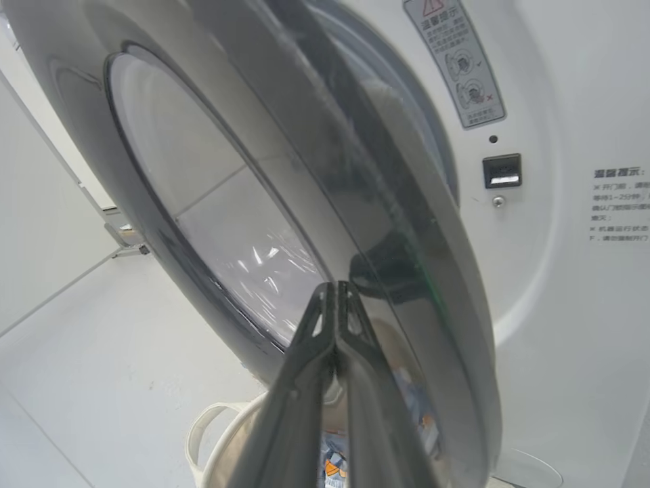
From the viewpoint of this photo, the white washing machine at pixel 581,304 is 22.1 cm away.
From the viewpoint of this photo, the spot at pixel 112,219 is 169.9 cm away.
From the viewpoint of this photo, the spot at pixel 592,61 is 14.5 cm away.
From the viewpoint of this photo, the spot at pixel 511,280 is 24.9 cm away.
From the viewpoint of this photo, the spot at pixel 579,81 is 15.2 cm away.
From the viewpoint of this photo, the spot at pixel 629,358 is 22.7 cm away.
